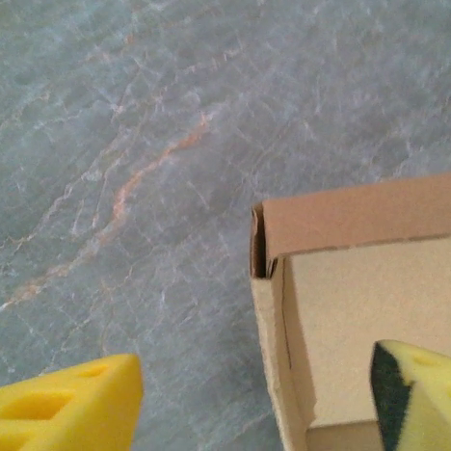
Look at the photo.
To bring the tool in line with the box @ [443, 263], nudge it right.
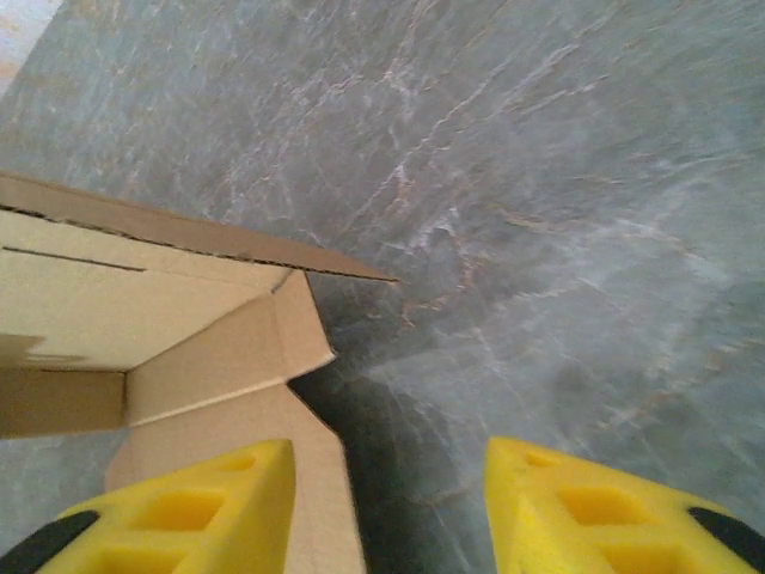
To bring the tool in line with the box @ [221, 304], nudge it left.
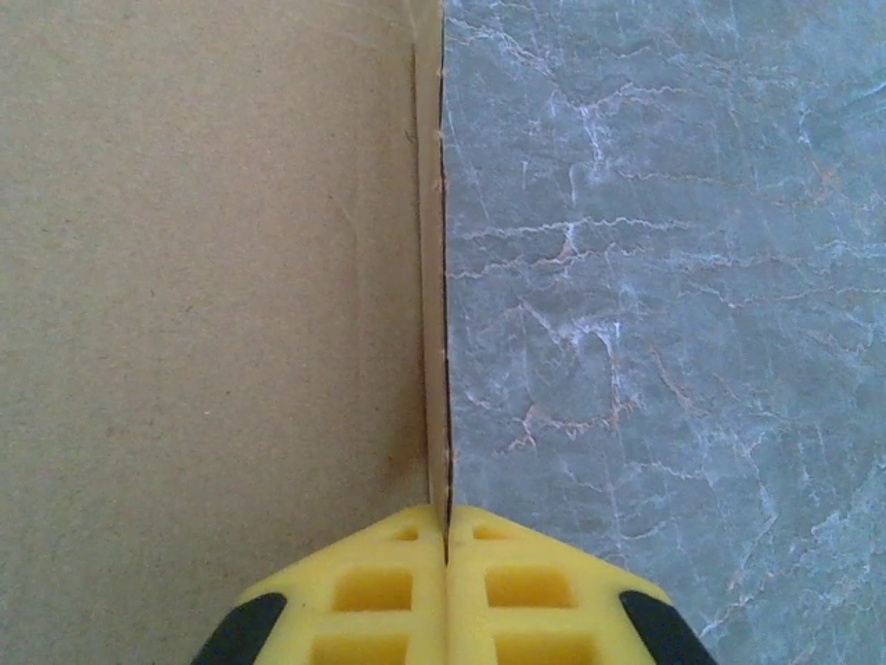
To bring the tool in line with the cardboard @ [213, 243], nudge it left.
